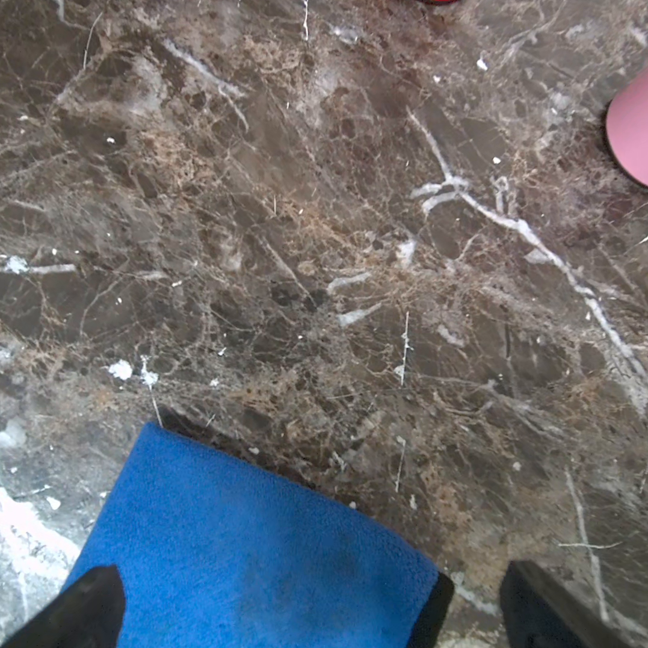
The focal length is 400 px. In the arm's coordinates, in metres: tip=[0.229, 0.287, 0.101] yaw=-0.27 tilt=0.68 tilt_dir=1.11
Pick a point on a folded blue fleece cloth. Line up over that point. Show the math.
Folded blue fleece cloth: pixel (255, 579)
Where the gripper would land: (288, 526)
Error right in the image ≈ -0.012 m
Error up in the image ≈ -0.019 m
Image right, in the arm's axes = (cos(yaw), sin(yaw)) = (cos(-0.27), sin(-0.27)) = (0.964, -0.267)
Image up, in the arm's axes = (-sin(yaw), cos(yaw)) = (0.267, 0.964)
Move = error right * image right + error up * image up = -0.012 * (0.964, -0.267) + (-0.019) * (0.267, 0.964) = (-0.017, -0.015) m
Goal = tip + move = (0.229, 0.287) + (-0.017, -0.015) = (0.212, 0.272) m
Distance to move = sqrt((-0.017)^2 + (-0.015)^2) = 0.023 m
Lined up before moving (within 0.02 m)? 0.023 >= 0.02, so no
